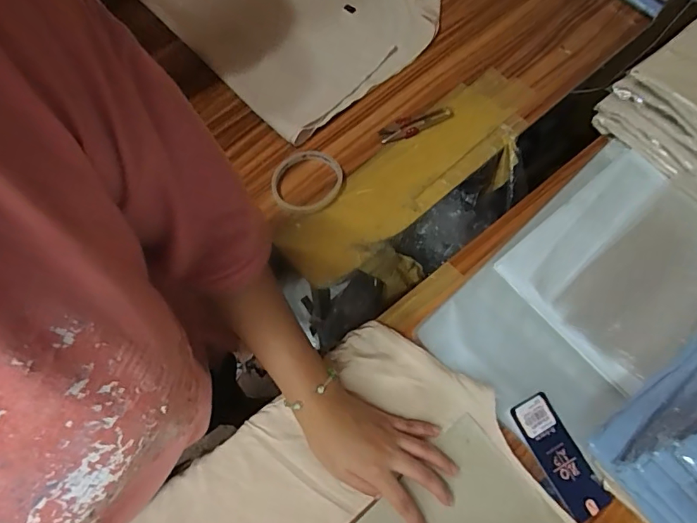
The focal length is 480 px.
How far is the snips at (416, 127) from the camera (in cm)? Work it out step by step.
Edge pixels: (379, 137), (453, 112)
Real size ≈ 10.3 cm
Size in the image = √((453 - 379)² + (137 - 112)²) = 78 px
Distance from the camera = focal length · real size / size in the image = 480 · 10.3 / 78 = 63.4 cm
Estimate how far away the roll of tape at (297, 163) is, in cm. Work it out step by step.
Edge pixels: (270, 181), (345, 181)
Real size ≈ 9.2 cm
Size in the image = 345 - 270 = 75 px
Distance from the camera = focal length · real size / size in the image = 480 · 9.2 / 75 = 58.9 cm
